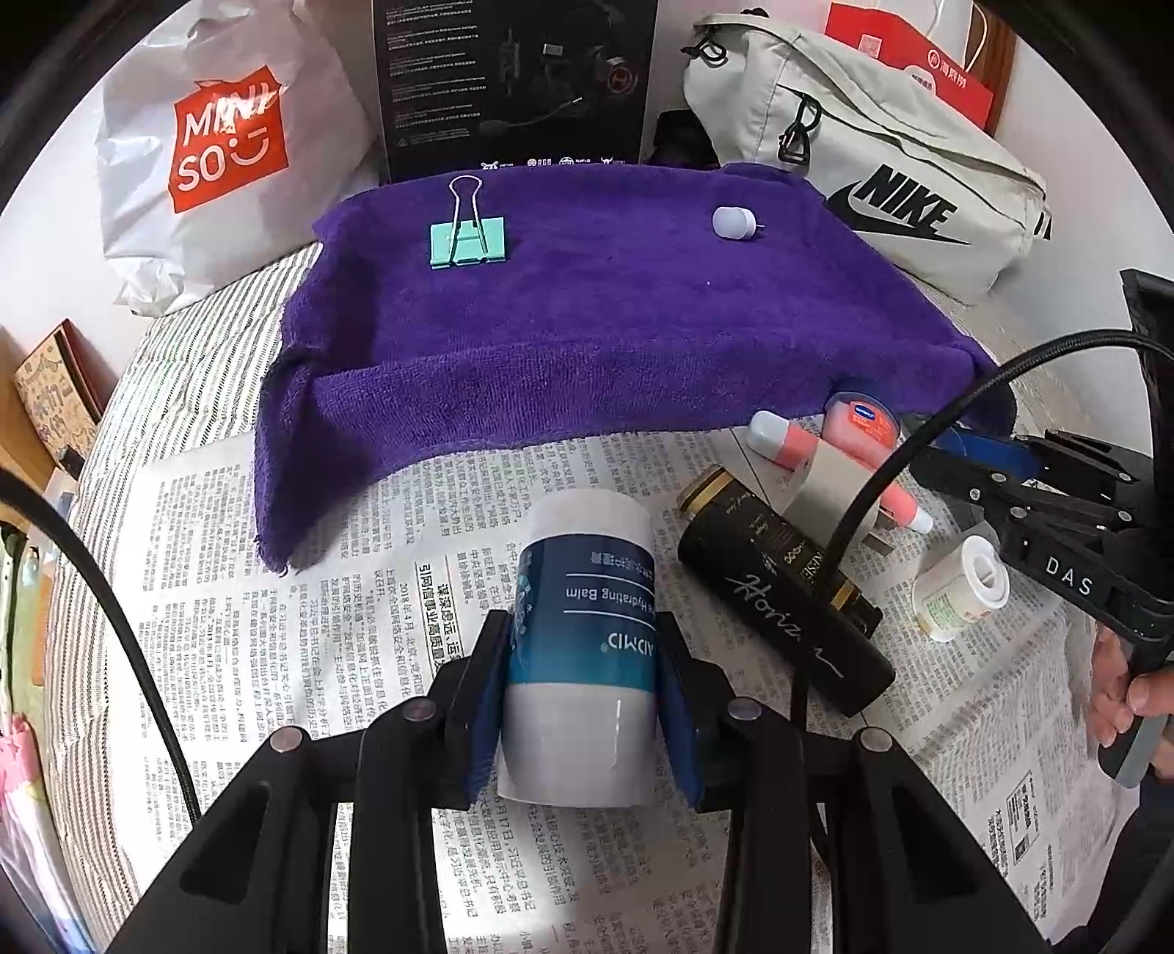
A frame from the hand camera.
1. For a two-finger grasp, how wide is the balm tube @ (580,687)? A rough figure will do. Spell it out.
Three centimetres
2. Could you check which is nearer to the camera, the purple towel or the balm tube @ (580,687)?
The balm tube
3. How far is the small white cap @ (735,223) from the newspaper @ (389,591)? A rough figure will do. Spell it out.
Twenty-nine centimetres
